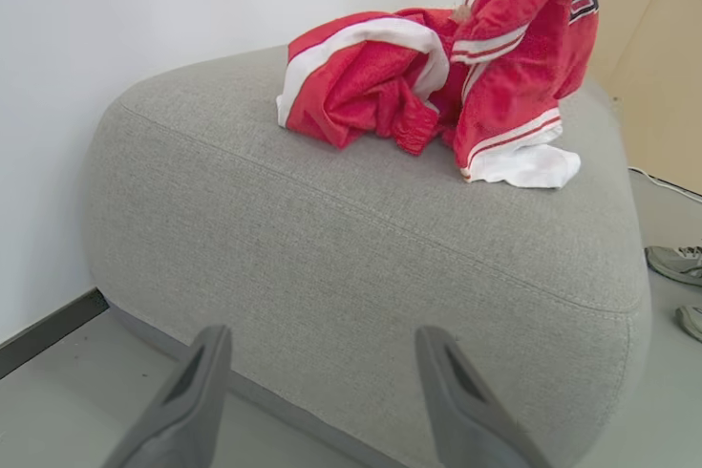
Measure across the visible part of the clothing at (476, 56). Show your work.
Physical size ≈ 22.9 cm
Endpoints: (297, 37), (586, 68)
Apparent size = √((586 - 297)² + (68 - 37)²) = 291 px
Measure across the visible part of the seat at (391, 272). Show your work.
Physical size ≈ 52.5 cm
Endpoints: (83, 237), (650, 303)
Apparent size = √((650 - 83)² + (303 - 237)²) = 571 px
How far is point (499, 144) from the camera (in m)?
0.38
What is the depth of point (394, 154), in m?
0.40
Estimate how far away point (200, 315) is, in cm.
44.9
